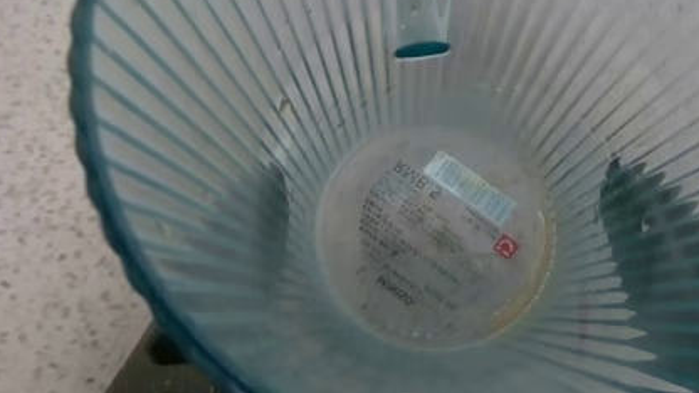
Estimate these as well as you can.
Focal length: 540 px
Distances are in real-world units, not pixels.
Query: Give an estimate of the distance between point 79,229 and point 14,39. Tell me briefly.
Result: Just about 10.9 centimetres.
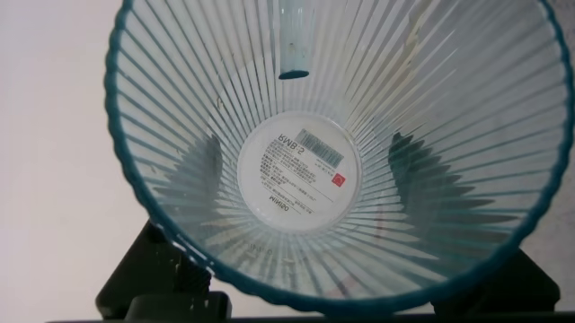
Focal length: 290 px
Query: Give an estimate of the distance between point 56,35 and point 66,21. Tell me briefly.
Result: Just about 1.6 centimetres.
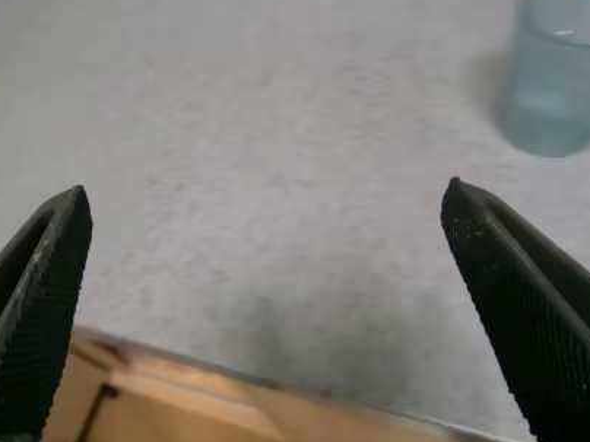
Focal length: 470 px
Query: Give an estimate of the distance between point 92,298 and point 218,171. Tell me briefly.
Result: Just about 15.6 centimetres.
